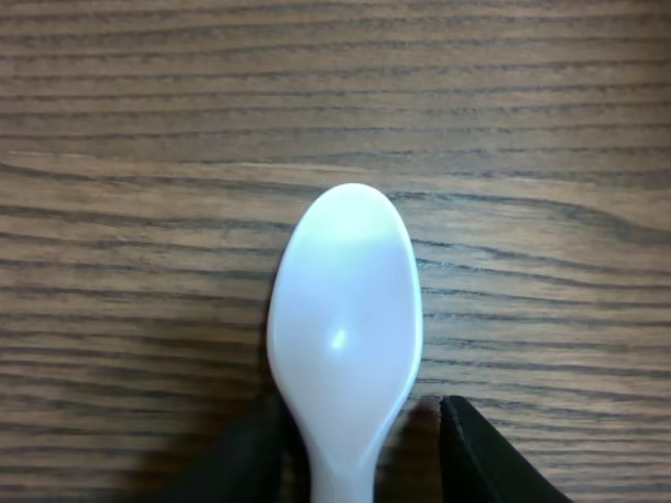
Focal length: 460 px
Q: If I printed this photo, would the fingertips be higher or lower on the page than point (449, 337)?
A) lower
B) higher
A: A) lower
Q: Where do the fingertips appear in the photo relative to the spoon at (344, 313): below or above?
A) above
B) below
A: B) below
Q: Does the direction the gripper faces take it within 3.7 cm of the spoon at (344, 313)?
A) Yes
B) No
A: A) Yes
